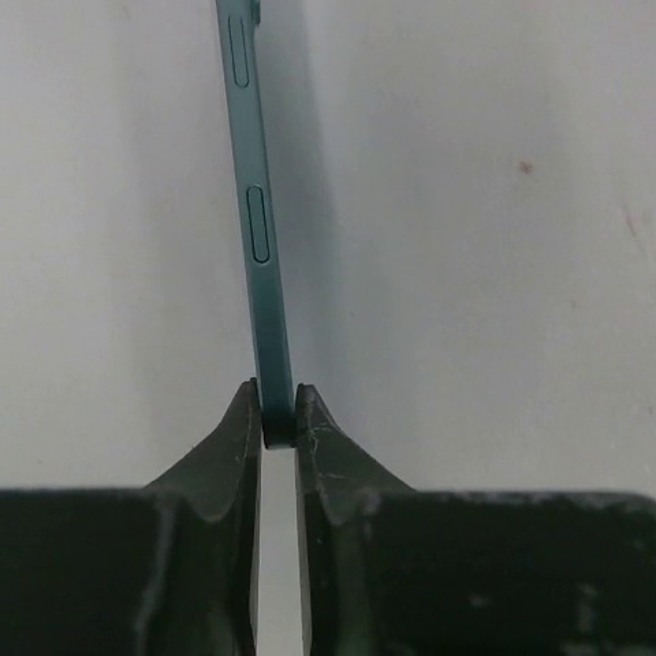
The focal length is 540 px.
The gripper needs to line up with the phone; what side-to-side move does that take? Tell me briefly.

Looks like 9 millimeters to the left.

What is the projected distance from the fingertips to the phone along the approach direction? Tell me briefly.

I'd say 56 millimeters.

